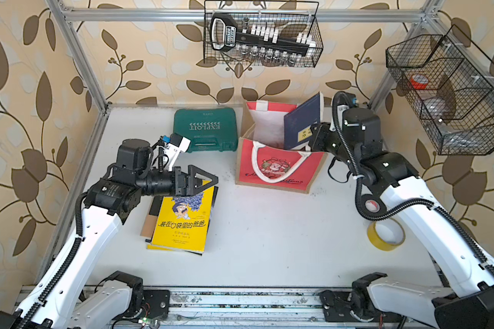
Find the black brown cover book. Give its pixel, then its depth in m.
(147, 230), 0.792 m
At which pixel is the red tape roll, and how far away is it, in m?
(418, 81), 0.816 m
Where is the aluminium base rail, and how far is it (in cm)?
(216, 315), 73.7 cm
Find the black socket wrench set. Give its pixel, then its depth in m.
(260, 40), 0.844 m
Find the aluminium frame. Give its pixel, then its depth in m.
(70, 15), 0.924 m
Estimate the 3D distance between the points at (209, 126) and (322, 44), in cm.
48.2
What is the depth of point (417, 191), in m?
0.484
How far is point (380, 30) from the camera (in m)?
0.987
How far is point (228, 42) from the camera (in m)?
0.896
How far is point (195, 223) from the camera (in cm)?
78.0
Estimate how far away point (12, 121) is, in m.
0.748
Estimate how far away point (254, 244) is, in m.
0.871
